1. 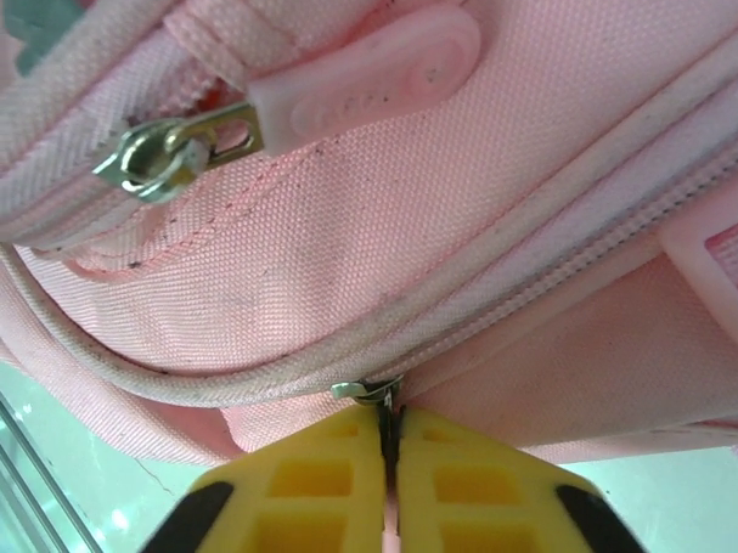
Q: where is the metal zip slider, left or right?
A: left
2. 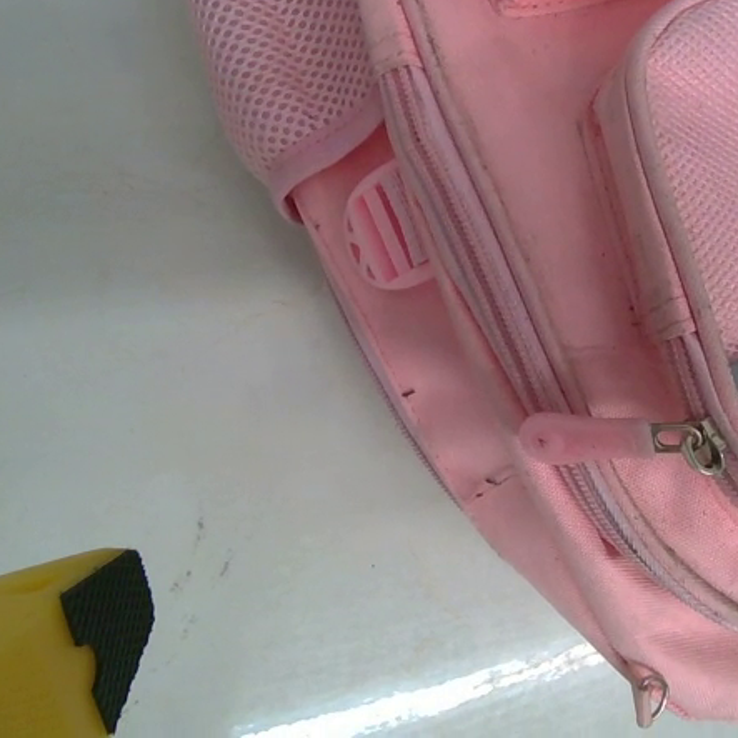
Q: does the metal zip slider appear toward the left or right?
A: right
